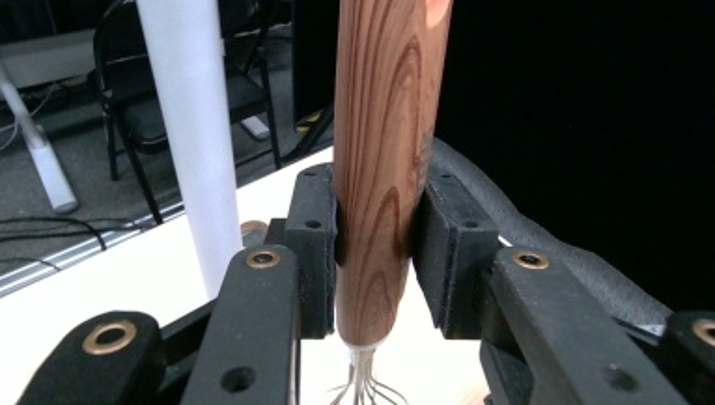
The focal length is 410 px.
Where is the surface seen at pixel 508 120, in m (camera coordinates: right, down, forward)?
(0.462, -0.252, 1.249)

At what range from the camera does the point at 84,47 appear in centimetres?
136.8

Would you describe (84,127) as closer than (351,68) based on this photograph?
No

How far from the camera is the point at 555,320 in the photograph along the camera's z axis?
6.1 cm

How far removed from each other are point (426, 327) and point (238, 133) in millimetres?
1442

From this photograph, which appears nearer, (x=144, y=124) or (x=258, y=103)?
(x=144, y=124)

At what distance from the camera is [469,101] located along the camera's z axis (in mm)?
1338

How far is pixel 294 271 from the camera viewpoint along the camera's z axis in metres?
0.072

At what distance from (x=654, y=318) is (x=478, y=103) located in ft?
2.596

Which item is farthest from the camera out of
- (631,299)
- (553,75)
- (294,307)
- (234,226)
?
(631,299)

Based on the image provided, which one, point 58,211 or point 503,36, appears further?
point 58,211

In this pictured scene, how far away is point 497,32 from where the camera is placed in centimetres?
115.8

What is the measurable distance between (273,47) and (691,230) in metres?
2.071

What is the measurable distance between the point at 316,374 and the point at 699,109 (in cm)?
99.6

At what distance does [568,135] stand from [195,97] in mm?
1207

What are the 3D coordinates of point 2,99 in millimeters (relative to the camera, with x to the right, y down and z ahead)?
(-1455, -421, 1610)

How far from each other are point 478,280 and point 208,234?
0.103 metres

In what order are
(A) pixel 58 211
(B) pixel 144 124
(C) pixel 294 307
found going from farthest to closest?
1. (A) pixel 58 211
2. (B) pixel 144 124
3. (C) pixel 294 307

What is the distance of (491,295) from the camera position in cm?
7.7

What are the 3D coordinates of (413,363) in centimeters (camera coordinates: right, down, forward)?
(6.1, 17.5, 44.3)

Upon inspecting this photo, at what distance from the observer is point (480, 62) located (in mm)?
1246

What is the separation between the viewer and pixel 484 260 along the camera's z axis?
3.25 inches

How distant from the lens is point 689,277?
3.552 ft
